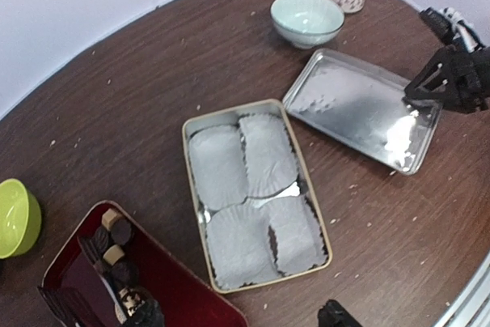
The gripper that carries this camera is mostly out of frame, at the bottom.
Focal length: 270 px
how far left or right do the fingers have to go to be in line with the red tray at x=187, y=320
5.8 centimetres to the left
How far forward is the red tray at x=187, y=320, measured from the fingertips along where the gripper points?
11.2 centimetres
